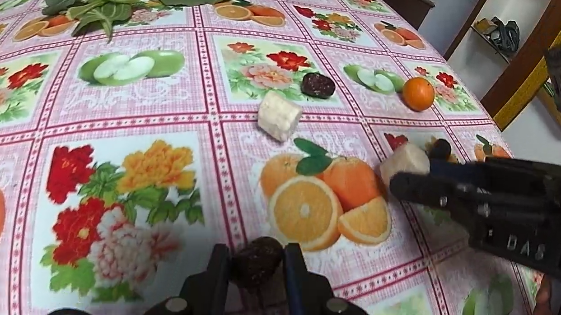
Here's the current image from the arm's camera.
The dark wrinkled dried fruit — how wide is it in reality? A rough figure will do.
2cm

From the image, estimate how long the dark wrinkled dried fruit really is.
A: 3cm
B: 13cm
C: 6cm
A

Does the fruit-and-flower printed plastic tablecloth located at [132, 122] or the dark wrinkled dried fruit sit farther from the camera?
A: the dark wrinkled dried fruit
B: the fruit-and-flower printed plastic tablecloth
B

